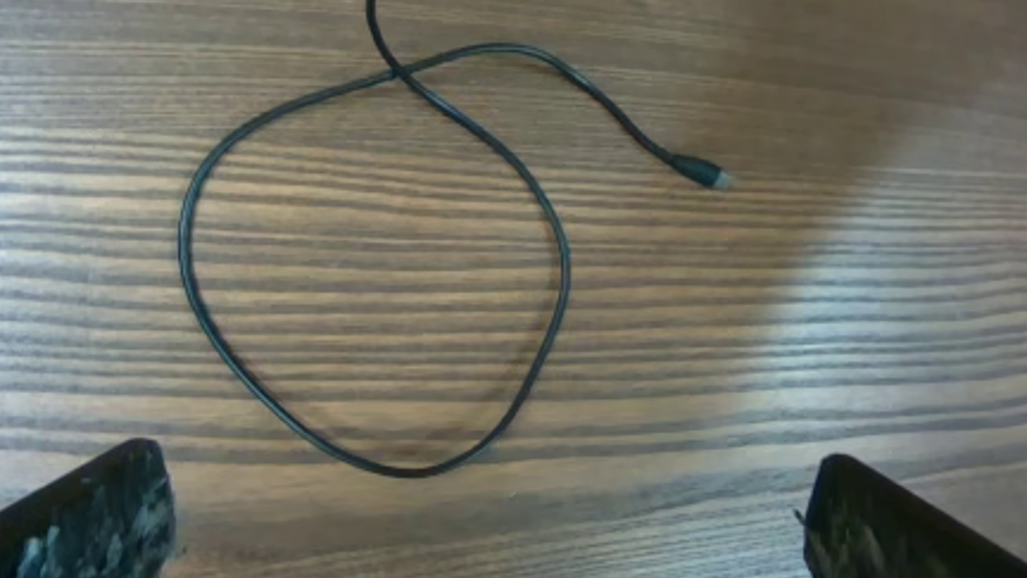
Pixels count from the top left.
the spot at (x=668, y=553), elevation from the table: 0 millimetres
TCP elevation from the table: 201 millimetres
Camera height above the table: 295 millimetres
